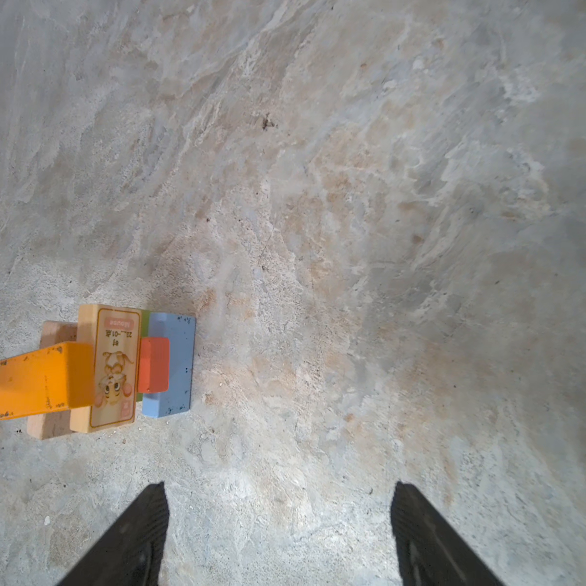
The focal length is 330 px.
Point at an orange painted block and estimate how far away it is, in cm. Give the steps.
Position in the image: (42, 381)
Opposite edges: (40, 349), (49, 412)
Span in pixels = sqrt((49 - 40)^2 + (412 - 349)^2) = 64 px
Actual span: about 2.8 cm
Distance = focal length * actual span / span in pixels = 330 * 2.8 / 64 = 14.4 cm
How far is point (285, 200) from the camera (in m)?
0.21
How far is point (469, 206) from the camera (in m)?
0.16
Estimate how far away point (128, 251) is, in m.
0.27
